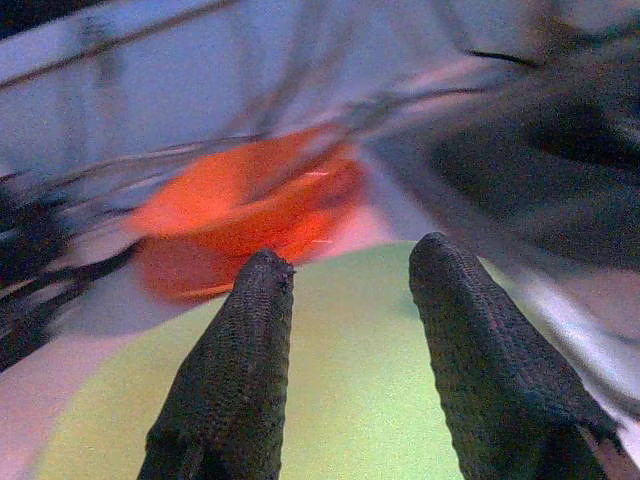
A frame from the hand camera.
| lens-to-surface at (73, 167) distance | 51.4 centimeters |
| distance from camera to the surface at (138, 54) | 45.6 centimeters |
| more distant of the surface at (304, 225) / the surface at (172, 451) | The surface at (304, 225) |
| distance camera to the surface at (353, 194) | 36.6 centimeters |
